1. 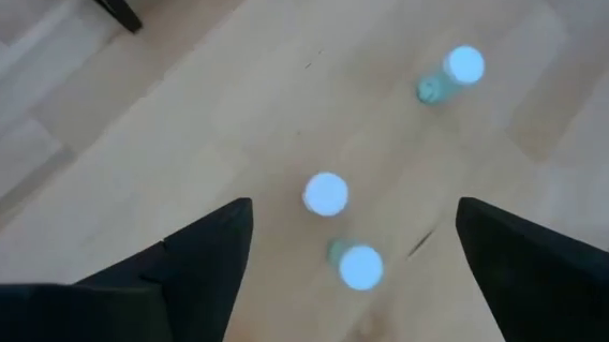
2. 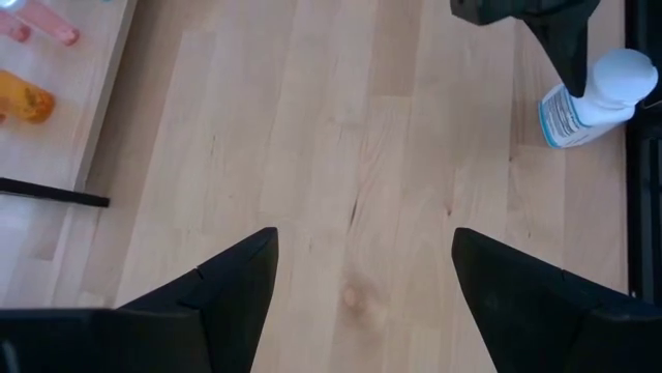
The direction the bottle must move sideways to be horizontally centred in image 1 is left.
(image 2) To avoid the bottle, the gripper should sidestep right.
